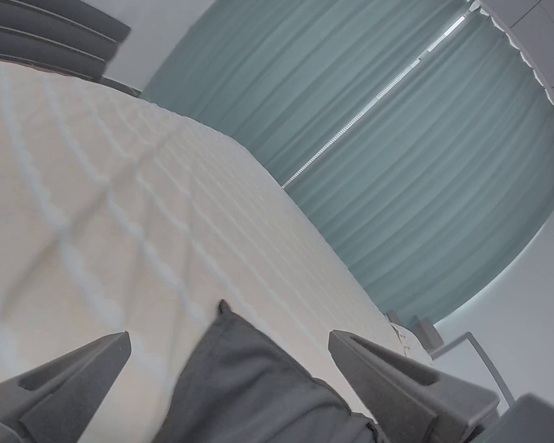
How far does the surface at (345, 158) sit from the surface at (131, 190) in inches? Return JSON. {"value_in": 58.7}
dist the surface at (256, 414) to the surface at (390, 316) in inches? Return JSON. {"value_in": 70.5}
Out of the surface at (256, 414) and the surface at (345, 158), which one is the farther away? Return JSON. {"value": "surface at (345, 158)"}
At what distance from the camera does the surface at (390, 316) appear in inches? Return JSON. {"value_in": 62.4}
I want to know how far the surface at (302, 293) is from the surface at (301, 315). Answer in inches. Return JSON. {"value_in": 3.0}
